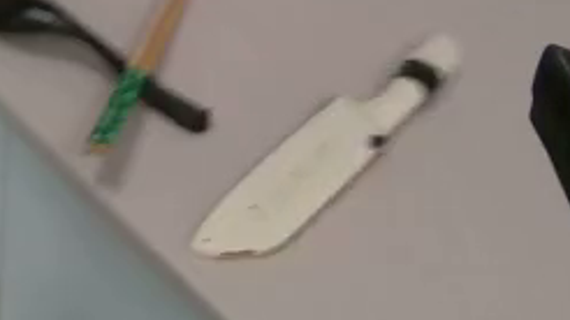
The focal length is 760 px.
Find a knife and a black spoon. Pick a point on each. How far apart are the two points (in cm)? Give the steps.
Knife: at (307, 170), depth: about 42.6 cm
Black spoon: at (12, 10), depth: about 45.5 cm
Offset across the image: about 19.6 cm
Depth offset = 45.5 - 42.6 = 2.9 cm
Total distance = sqrt(offset across the image^2 + depth offset^2) = sqrt(19.6^2 + 2.9^2) = 19.8 cm
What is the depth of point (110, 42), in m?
0.48
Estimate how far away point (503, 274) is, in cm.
41.7
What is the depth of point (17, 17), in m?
0.46
